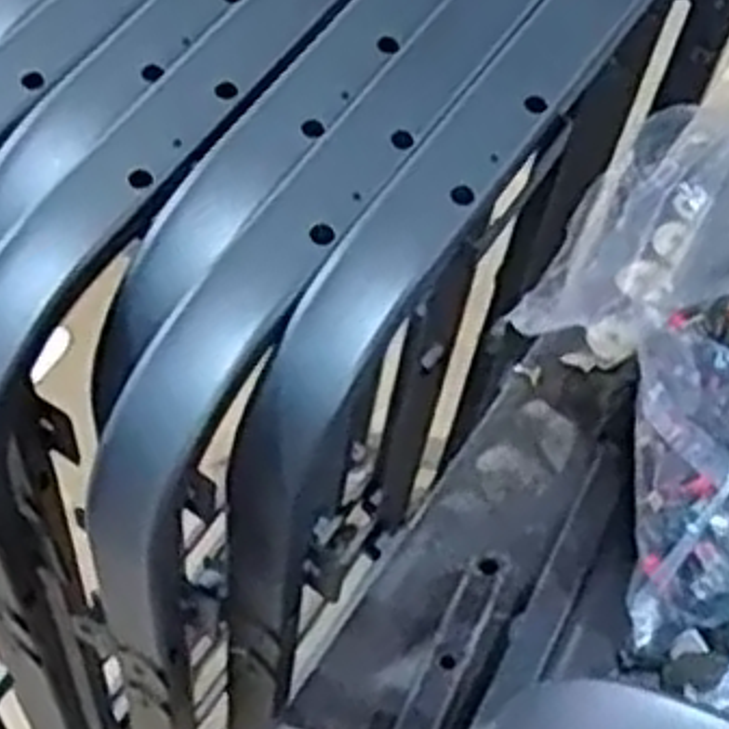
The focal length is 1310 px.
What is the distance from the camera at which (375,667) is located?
2.198 feet

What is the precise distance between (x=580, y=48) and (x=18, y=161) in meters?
0.21

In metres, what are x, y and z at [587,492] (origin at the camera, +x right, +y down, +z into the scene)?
(0.120, 0.069, 0.702)

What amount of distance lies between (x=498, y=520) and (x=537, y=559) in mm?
29

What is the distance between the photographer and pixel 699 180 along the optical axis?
31.73 inches

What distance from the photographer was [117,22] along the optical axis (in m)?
0.51

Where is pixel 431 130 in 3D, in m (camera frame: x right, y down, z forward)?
(0.024, -0.082, 0.459)

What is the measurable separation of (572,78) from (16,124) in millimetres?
203

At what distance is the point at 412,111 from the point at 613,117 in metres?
0.37

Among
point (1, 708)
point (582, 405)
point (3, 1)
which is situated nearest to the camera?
point (3, 1)

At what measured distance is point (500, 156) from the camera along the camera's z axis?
1.479 feet

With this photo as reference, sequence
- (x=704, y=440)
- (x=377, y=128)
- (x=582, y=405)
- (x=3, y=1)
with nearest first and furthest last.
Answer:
1. (x=377, y=128)
2. (x=3, y=1)
3. (x=704, y=440)
4. (x=582, y=405)

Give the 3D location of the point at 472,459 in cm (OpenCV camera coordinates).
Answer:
(6.1, 5.3, 73.4)

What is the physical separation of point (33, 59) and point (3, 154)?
4.9 cm

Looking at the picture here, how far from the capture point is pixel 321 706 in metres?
0.67

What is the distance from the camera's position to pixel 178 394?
42.3 cm

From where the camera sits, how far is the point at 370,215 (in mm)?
437

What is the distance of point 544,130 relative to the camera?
0.46 m

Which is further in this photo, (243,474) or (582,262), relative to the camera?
(582,262)

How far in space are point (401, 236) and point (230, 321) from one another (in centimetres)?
6.3

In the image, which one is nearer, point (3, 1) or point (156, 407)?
point (156, 407)

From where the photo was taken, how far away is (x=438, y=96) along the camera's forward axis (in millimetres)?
470

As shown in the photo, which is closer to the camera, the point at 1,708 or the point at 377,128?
the point at 377,128
